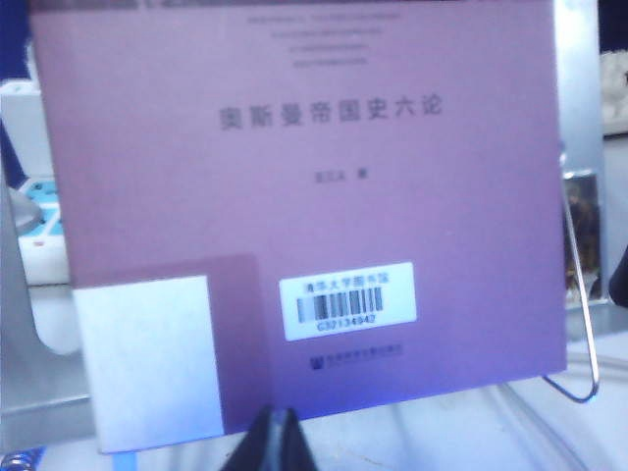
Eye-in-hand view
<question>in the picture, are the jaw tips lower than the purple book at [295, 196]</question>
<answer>Yes.</answer>
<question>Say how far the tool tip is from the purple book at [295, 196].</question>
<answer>5.9 cm.</answer>
